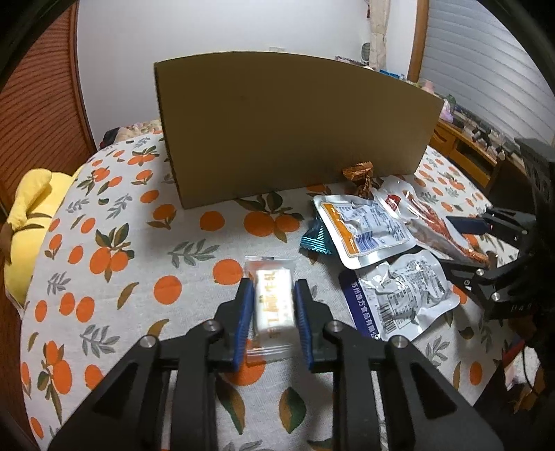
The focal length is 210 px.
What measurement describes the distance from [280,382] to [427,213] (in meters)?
0.19

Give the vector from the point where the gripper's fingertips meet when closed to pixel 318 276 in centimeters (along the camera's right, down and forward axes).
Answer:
(3.0, -0.4, 1.0)

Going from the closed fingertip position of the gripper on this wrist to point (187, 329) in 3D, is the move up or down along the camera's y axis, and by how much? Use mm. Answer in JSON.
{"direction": "down", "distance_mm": 23}

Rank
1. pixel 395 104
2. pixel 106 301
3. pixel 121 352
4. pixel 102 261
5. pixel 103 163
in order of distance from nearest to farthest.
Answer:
pixel 121 352, pixel 106 301, pixel 102 261, pixel 395 104, pixel 103 163

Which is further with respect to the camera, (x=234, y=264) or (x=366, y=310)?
(x=234, y=264)

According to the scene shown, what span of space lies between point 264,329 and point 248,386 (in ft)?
0.11

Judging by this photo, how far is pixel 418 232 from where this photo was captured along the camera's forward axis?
0.16m

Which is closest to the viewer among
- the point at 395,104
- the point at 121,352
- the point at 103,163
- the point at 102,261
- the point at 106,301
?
the point at 121,352

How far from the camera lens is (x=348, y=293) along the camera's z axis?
13.1 centimetres

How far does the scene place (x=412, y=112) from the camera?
169 mm

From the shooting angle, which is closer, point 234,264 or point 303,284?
point 303,284

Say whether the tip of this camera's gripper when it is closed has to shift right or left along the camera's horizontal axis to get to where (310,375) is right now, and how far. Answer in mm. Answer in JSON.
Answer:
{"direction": "right", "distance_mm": 19}

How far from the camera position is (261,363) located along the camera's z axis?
0.10m

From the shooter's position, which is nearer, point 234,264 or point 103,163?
point 234,264

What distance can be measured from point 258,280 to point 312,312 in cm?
4.1

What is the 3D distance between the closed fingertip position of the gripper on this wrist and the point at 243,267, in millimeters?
26

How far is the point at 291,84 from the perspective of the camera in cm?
12.1

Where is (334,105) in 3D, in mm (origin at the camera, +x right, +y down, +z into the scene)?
(47, -99, 144)

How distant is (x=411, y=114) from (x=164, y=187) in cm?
27.6

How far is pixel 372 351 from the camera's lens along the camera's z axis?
65mm

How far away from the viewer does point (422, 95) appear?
0.15m

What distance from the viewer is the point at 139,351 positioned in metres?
0.06

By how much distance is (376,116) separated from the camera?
16.3 cm

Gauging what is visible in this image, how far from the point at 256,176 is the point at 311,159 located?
0.05 metres

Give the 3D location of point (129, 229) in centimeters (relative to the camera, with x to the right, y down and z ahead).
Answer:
(-12.7, -0.1, 15.5)

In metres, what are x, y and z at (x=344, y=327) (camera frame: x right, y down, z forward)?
(0.028, 0.040, 0.078)

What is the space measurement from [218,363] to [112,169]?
28.9 centimetres
